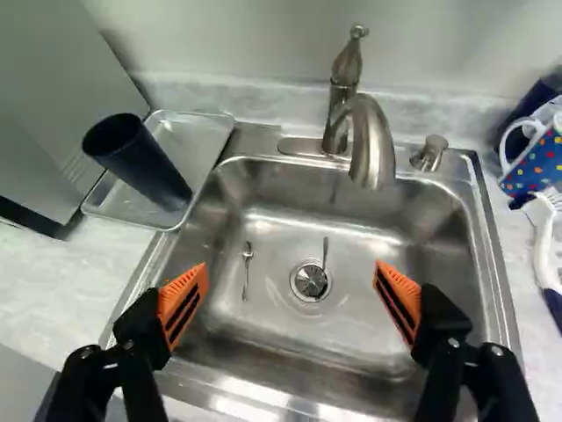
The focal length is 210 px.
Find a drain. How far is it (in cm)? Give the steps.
Location: (311, 281)
Opposite edges: (298, 266), (322, 299)
Apparent size = sqrt((322 - 298)^2 + (299 - 266)^2) = 41 px
Physical size ≈ 10.7 cm
Distance from the camera = focal length * physical size / apparent size = 210 * 10.7 / 41 = 54.8 cm
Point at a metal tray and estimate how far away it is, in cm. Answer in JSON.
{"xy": [191, 138], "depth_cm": 52.9}
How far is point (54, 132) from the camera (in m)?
0.354
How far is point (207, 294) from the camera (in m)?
0.529
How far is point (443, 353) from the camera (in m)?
0.099
